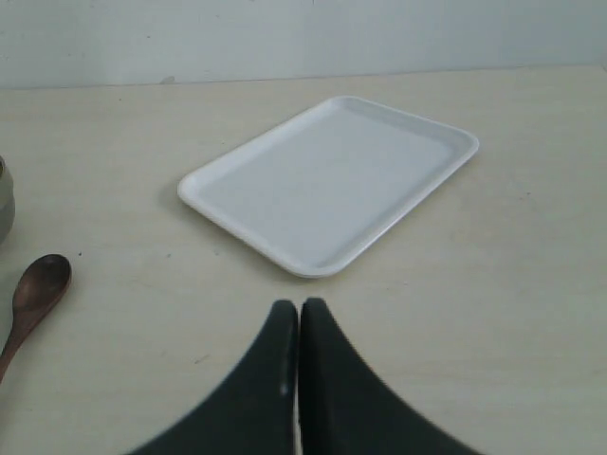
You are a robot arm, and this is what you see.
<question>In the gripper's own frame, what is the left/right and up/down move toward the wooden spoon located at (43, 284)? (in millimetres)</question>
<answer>It's 187 millimetres left and 102 millimetres down in the gripper's frame.</answer>
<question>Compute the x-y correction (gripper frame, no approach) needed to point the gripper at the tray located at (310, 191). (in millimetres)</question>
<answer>The sideways and vertical offset from the gripper's axis to the tray located at (310, 191) is 12 millimetres right and 66 millimetres down.</answer>
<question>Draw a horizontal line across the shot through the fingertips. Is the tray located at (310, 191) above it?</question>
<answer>Yes.</answer>
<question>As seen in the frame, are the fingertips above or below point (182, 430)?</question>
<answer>The fingertips appear above point (182, 430) in the frame.</answer>
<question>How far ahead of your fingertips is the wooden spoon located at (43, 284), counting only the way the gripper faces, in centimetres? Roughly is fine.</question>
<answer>Around 21 centimetres to go.</answer>
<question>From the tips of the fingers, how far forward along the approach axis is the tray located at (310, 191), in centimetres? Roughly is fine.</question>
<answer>Still 31 centimetres.</answer>
